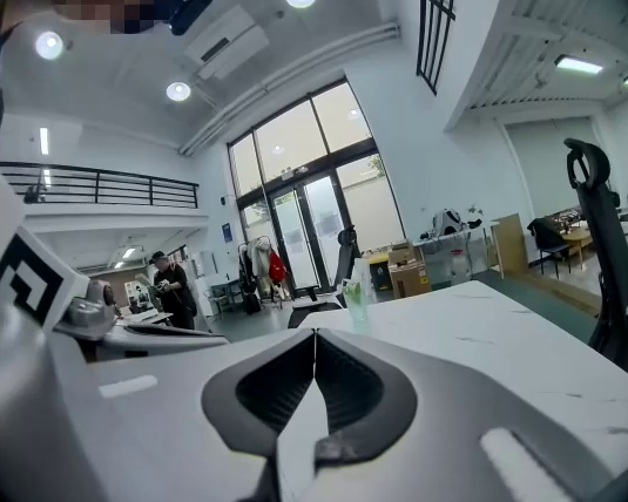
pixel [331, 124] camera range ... 311 centimeters
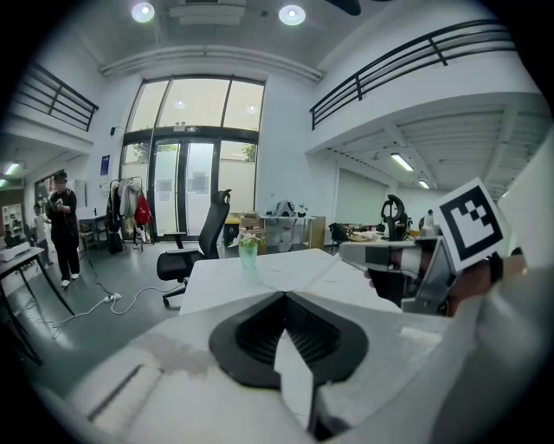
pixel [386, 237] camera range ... 395 centimeters
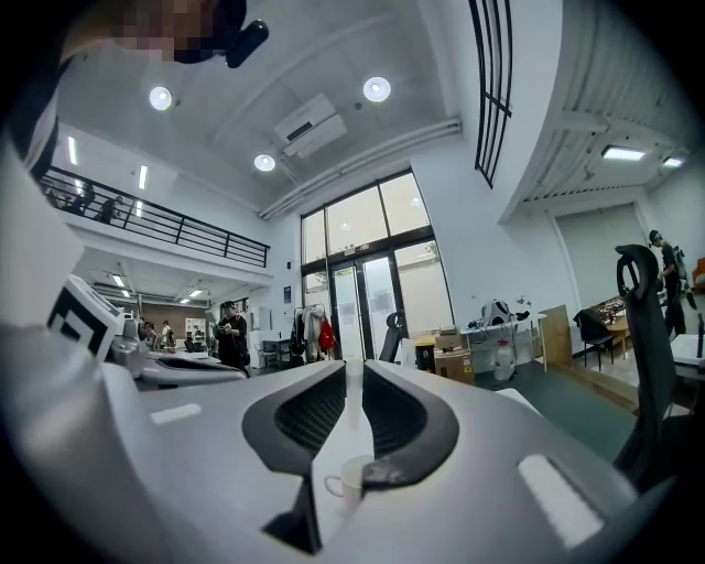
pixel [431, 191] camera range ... 293 centimeters
